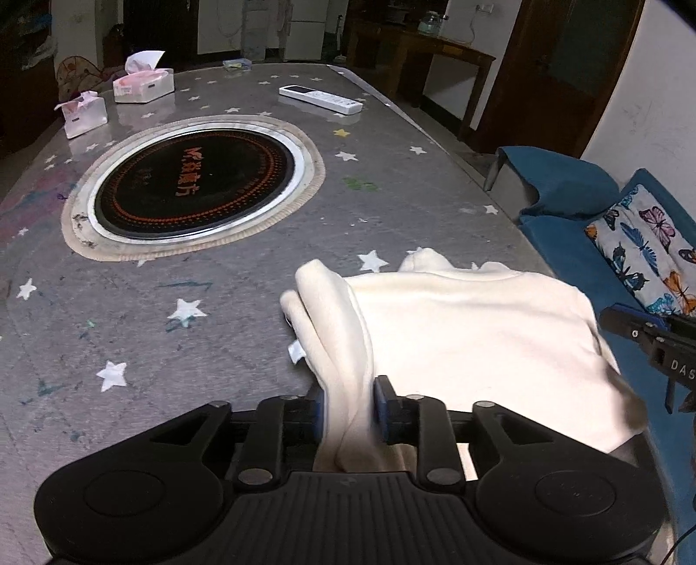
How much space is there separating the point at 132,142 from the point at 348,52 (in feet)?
7.91

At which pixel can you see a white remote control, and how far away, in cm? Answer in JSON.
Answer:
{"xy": [320, 99], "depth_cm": 45.2}

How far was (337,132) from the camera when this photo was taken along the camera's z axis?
1.325 feet

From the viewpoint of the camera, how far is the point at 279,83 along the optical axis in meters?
0.54

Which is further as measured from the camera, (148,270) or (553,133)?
(553,133)

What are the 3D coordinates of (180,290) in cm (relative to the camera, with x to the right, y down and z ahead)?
(-12.1, -1.1, 20.9)

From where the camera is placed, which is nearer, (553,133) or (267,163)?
(267,163)

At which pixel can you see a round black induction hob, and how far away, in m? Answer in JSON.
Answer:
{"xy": [196, 183], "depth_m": 0.295}

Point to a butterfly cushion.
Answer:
[644,248]

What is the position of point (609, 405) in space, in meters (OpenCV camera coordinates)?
(0.184, 0.071, 0.165)

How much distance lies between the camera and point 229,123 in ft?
1.29

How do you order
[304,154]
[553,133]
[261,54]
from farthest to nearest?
1. [261,54]
2. [553,133]
3. [304,154]

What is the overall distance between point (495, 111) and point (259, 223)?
2.27 meters

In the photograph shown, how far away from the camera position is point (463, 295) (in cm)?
20.8

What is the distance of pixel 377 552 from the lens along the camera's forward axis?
0.04 m

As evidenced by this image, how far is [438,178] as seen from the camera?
1.194 feet

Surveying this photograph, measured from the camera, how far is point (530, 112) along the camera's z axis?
1612mm

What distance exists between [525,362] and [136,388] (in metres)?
0.24

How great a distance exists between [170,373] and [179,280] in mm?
76

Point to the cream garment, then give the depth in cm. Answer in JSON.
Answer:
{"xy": [457, 330], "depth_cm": 19.2}

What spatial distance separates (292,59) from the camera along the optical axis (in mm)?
3247
